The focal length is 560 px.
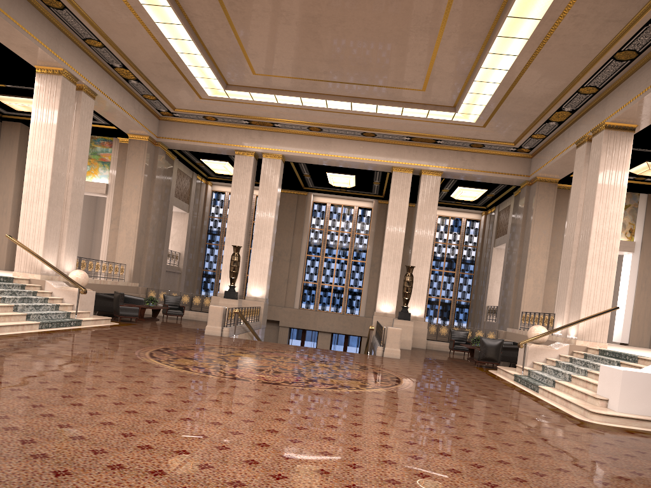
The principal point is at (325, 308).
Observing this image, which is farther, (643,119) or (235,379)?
(643,119)

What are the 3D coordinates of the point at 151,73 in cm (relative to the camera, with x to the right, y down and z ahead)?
(-510, -689, 1643)

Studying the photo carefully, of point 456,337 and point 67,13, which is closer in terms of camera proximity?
point 67,13

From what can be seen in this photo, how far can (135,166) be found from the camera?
20.0 metres

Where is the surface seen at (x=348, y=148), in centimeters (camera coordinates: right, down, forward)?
(81, -573, 2006)

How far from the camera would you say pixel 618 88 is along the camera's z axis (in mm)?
13082

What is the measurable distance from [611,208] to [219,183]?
18898mm

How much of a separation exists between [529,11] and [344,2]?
3649mm

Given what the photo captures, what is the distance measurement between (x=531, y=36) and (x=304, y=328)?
1729cm

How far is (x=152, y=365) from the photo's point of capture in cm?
882

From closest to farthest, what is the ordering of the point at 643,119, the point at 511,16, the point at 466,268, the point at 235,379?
1. the point at 235,379
2. the point at 511,16
3. the point at 643,119
4. the point at 466,268

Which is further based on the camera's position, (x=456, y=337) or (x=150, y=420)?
(x=456, y=337)

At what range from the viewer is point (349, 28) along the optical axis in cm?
1254

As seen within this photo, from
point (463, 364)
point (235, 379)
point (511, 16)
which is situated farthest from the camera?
point (463, 364)

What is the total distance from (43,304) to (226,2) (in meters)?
7.92

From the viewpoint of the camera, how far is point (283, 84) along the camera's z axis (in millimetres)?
16418

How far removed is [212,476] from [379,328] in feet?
42.8

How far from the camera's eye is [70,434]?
4622 mm

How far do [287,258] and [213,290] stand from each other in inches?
164

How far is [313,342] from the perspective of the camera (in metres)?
27.3

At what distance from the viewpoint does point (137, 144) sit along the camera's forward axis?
65.5 feet

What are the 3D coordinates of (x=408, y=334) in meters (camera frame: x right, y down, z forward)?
(2.75, 0.87, 18.57)

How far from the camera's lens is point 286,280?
27.2 meters
